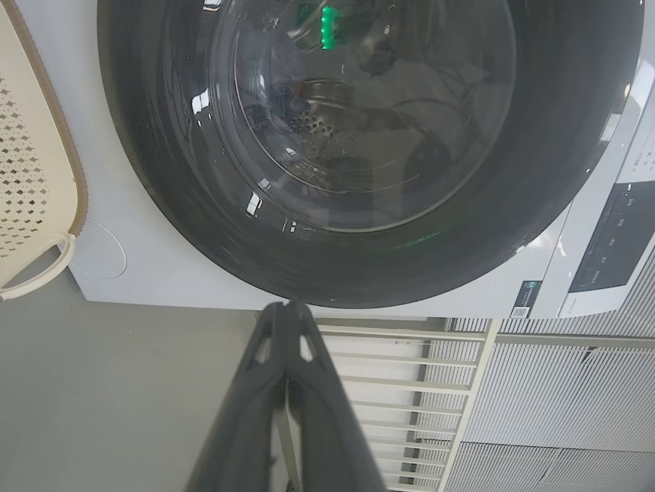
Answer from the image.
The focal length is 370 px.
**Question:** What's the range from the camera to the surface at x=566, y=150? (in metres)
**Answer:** Estimated at 0.344m.

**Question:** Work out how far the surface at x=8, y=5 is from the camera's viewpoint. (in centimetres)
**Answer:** Roughly 30.5cm.

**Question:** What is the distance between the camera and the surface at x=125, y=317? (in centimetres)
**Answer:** Somewhere near 69.9cm.

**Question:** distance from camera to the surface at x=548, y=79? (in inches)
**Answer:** Looks like 12.8in.

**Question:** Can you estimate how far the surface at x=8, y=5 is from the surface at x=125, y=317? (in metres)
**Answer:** 0.548m or so.

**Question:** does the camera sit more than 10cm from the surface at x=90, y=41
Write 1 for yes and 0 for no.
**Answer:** 1

